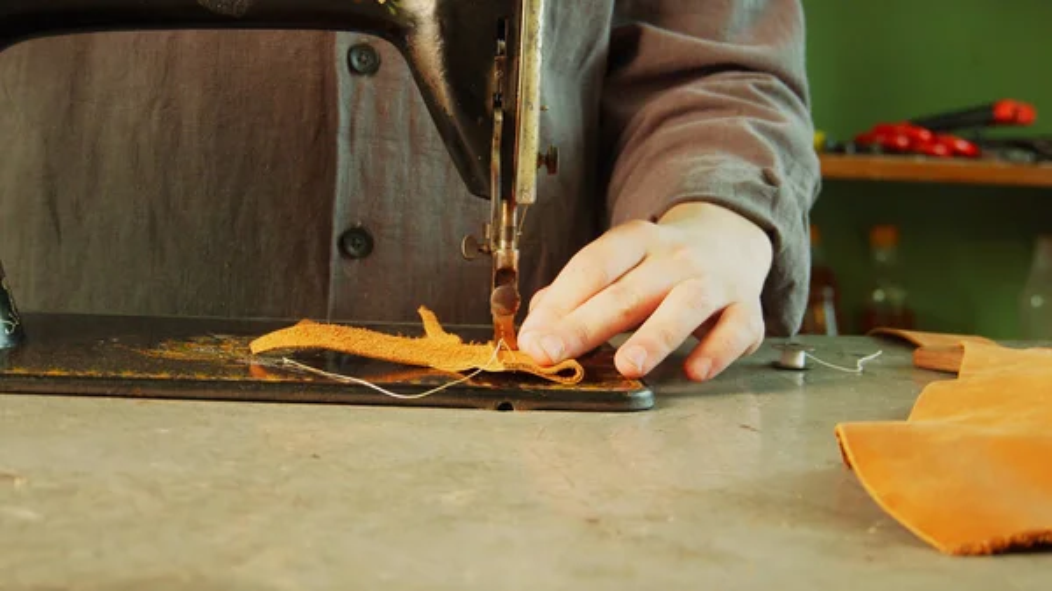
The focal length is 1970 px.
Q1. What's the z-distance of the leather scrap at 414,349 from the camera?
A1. 109.8cm.

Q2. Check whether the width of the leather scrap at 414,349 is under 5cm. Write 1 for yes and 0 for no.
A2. 1

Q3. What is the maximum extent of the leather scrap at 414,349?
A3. 18.2cm.

